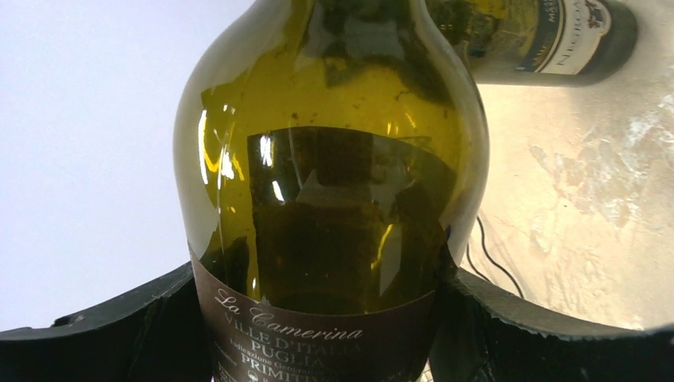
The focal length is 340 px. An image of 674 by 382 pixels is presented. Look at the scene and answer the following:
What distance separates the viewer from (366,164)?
71mm

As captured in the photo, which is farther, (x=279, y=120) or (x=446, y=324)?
(x=446, y=324)

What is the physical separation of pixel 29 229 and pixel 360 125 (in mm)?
623

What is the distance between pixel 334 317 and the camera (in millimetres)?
69

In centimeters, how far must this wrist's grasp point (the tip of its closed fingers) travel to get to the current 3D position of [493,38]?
16.7

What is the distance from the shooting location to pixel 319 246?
0.070 metres

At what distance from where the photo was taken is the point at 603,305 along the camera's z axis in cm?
33.6

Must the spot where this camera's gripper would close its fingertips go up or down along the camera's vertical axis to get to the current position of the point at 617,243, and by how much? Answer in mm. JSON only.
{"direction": "down", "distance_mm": 23}

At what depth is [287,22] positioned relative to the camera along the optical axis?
71mm

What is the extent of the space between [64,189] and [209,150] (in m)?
0.585

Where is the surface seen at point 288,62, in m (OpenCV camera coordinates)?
(-0.011, -0.027, 0.069)

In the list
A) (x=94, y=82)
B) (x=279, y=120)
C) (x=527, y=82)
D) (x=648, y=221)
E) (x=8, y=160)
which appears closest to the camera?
(x=279, y=120)

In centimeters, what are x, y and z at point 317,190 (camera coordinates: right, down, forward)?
(-0.5, -0.1, 7.0)

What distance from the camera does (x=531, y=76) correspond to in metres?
0.250

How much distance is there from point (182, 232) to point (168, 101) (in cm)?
22.5

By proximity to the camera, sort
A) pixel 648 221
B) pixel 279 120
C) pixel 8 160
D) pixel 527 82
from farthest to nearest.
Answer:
pixel 8 160, pixel 648 221, pixel 527 82, pixel 279 120

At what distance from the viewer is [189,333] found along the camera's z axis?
0.101 m

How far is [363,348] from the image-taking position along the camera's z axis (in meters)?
0.074

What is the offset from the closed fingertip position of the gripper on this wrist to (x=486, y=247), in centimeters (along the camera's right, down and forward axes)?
(19.8, 4.5, 30.0)

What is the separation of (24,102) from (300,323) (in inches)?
25.34

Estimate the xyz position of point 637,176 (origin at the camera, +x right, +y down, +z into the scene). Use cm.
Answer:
(26.2, -1.6, 29.9)

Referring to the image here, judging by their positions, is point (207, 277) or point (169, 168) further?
point (169, 168)

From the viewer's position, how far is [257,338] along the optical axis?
0.245ft

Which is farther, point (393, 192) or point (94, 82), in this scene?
point (94, 82)

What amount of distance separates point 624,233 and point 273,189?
1.213 ft

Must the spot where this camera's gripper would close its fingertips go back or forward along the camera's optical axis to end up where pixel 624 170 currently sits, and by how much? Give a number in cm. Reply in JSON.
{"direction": "forward", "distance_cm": 15.8}

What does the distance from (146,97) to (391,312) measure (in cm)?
62.4
